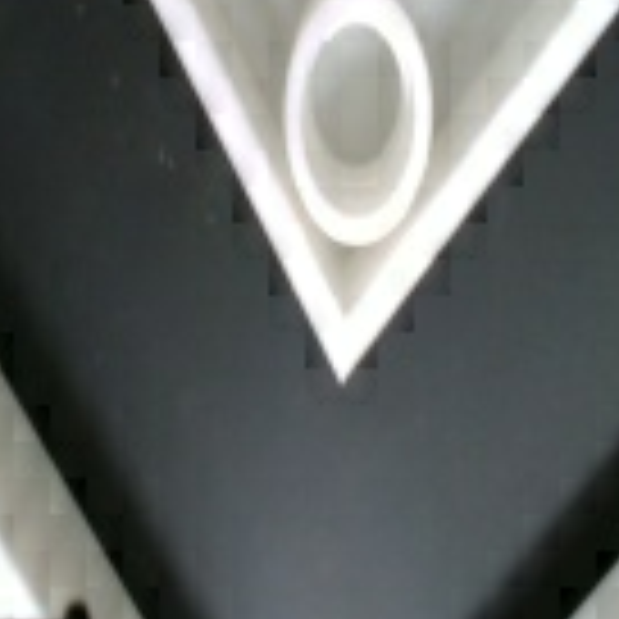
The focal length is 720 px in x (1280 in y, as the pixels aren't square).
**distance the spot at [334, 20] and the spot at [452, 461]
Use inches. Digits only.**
3.3

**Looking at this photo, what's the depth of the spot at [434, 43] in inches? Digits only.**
7.0

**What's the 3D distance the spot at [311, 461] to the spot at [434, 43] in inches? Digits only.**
2.8

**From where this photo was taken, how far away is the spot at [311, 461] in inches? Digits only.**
7.9

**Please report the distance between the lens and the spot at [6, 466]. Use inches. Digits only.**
7.5

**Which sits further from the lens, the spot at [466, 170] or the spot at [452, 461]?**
spot at [452, 461]

